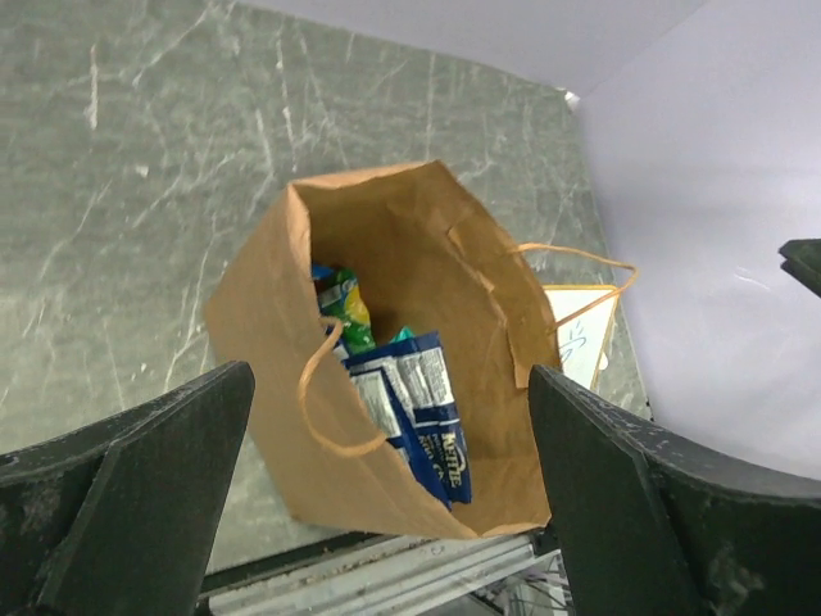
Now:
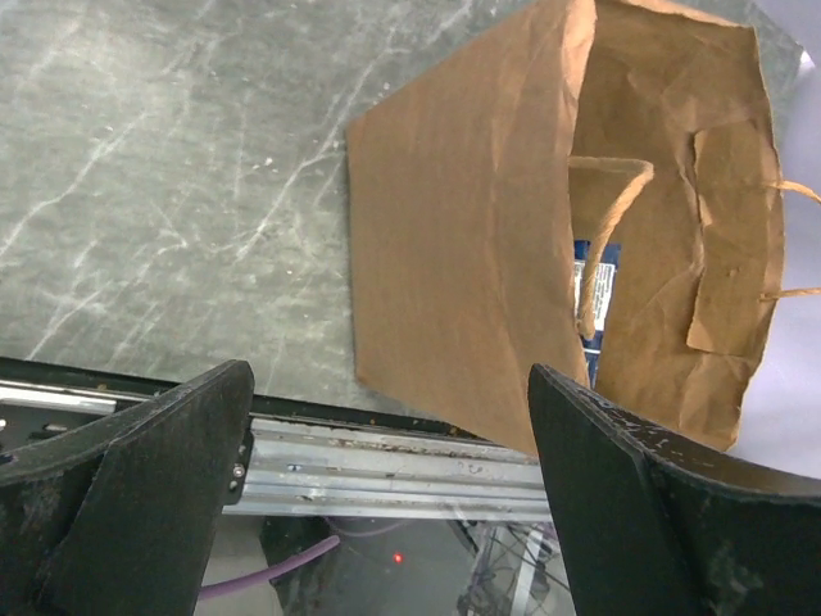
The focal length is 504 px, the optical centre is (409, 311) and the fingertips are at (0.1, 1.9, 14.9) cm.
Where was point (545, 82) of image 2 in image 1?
[291, 268]
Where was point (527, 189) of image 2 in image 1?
[310, 345]
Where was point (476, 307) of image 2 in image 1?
[328, 435]
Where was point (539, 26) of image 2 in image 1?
[277, 226]
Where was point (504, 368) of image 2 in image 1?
[365, 477]
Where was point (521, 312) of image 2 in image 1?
[352, 432]
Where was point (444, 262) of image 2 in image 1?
[295, 407]
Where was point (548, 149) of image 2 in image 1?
[308, 315]
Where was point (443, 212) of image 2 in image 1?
[276, 371]
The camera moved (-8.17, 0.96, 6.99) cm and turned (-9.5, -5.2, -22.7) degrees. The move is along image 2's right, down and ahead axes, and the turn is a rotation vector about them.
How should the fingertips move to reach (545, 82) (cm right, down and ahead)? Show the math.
Match in image 1: (291, 268)
Lens distortion: small
Corrected for the turn = (291, 268) rotated by (9.5, 5.2, 22.7) degrees = (377, 151)
Parallax in x = 377 − 545 = -168 px
Pixels from centre = 377 − 409 = -32 px
Depth = (focal length × move right − pixels from centre × move ahead) ÷ parallax = (504 × (-8.17) − (-32) × 6.99) ÷ (-168) = (-4117.68 − (-223.68)) ÷ (-168) = -3894 ÷ (-168) = 23.2 cm
Right of the camera = (x − centre x) × depth ÷ focal length = (545 − 409) × 23.2 ÷ 504 = 6.3 cm
Down from the camera = (y − centre y) × depth ÷ focal length = (82 − 311) × 23.2 ÷ 504 = -10.5 cm
Offset = (right, down, depth) − fingertips = (6.3, -10.5, 23.2) − (0.1, 1.9, 14.9) = (6.2, -12.4, 8.3) cm
Is that point where the fingertips would close? no
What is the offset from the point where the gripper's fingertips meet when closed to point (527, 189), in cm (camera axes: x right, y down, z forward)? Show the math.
Match in image 1: (310, 345)
Lens distortion: small
Corrected for the turn = (310, 345) rotated by (9.5, 5.2, 22.7) degrees = (366, 232)
Parallax in x = 366 − 527 = -161 px
Pixels from centre = 366 − 409 = -43 px
Depth = (focal length × move right − pixels from centre × move ahead) ÷ parallax = (504 × (-8.17) − (-43) × 6.99) ÷ (-161) = (-4117.68 − (-300.57)) ÷ (-161) = -3817.11 ÷ (-161) = 23.7 cm
Right of the camera = (x − centre x) × depth ÷ focal length = (527 − 409) × 23.7 ÷ 504 = 5.5 cm
Down from the camera = (y − centre y) × depth ÷ focal length = (189 − 311) × 23.7 ÷ 504 = -5.7 cm
Offset = (right, down, depth) − fingertips = (5.5, -5.7, 23.7) − (0.1, 1.9, 14.9) = (5.4, -7.6, 8.8) cm
Is that point where the fingertips would close? no
